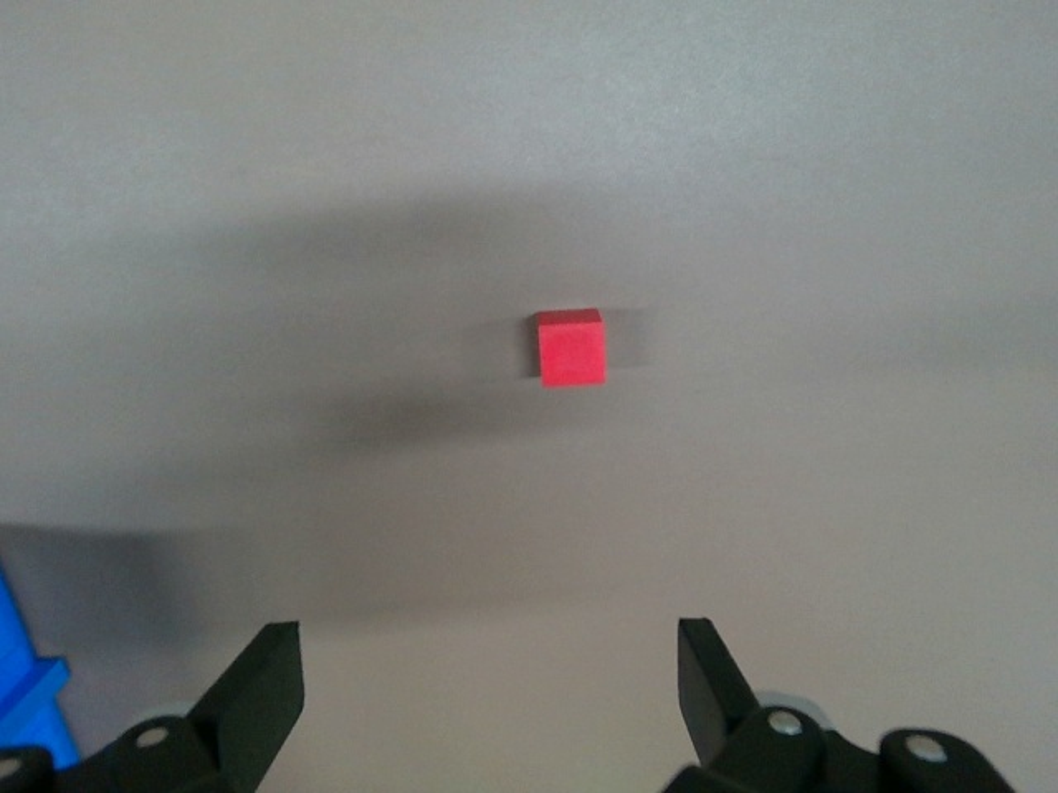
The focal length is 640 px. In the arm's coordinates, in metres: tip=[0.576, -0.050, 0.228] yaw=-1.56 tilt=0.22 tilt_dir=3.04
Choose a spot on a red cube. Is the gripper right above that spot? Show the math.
Red cube: pixel (571, 337)
Where the gripper would land: (519, 368)
Offset right in the picture ≈ 0.029 m
Offset up in the picture ≈ 0.027 m
Picture right, in the arm's axes = (cos(yaw), sin(yaw)) = (cos(-1.56), sin(-1.56)) = (0.011, -1.000)
Picture up, in the arm's axes = (-sin(yaw), cos(yaw)) = (1.000, 0.011)
Move = offset right × picture right + offset up × picture up = 0.029 × (0.011, -1.000) + 0.027 × (1.000, 0.011) = (0.027, -0.029) m
Goal = tip + move = (0.576, -0.050) + (0.027, -0.029) = (0.603, -0.079) m
Distance to move = √(0.027² + (-0.029)²) = 0.040 m
Lined up (within 0.02 m)? 0.040 ≥ 0.02, so no
